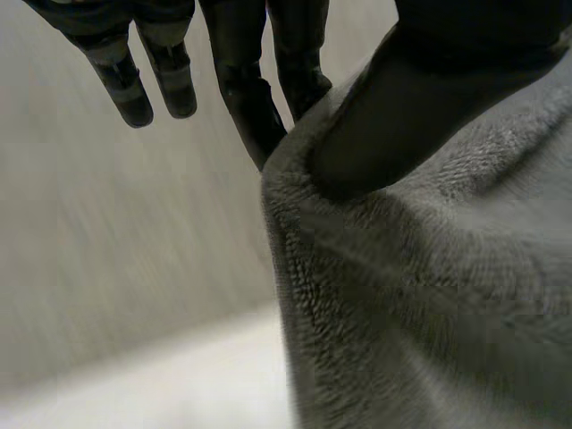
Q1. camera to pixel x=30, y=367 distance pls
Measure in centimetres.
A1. Approximately 51.8 cm

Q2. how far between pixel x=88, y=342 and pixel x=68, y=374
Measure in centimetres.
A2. Approximately 5.3 cm

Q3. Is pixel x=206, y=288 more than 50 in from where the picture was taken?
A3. No

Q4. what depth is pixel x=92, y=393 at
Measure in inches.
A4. Approximately 21.0 in

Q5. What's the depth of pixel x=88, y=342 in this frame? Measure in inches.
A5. Approximately 21.4 in

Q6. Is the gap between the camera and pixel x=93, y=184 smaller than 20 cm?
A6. No

